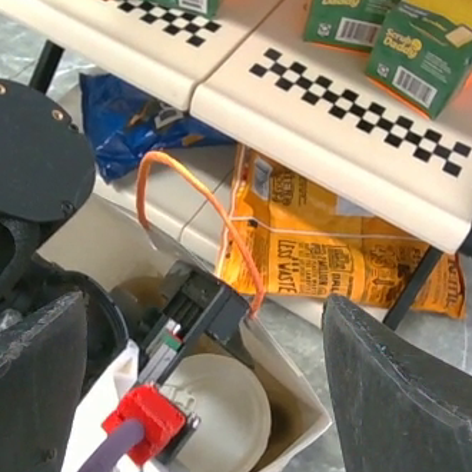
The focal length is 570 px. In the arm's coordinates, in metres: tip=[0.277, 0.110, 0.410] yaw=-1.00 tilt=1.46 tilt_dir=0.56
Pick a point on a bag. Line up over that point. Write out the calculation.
Bag: pixel (318, 246)
Where the gripper would land: (186, 455)
Offset right in the image ~ 0.128 m
Offset up in the image ~ 0.242 m
Image right, in the arm's axes = (cos(yaw), sin(yaw)) = (cos(-1.00), sin(-1.00)) = (0.540, -0.841)
Image up, in the arm's axes = (-sin(yaw), cos(yaw)) = (0.841, 0.540)
Move = offset right * image right + offset up * image up = 0.128 * (0.540, -0.841) + 0.242 * (0.841, 0.540) = (0.273, 0.023) m
Goal = tip + move = (0.277, 0.110) + (0.273, 0.023) = (0.550, 0.133) m
Distance to move = sqrt(0.273**2 + 0.023**2) = 0.274 m
Lined up before the move (within 0.02 m)? 0.274 >= 0.02, so no
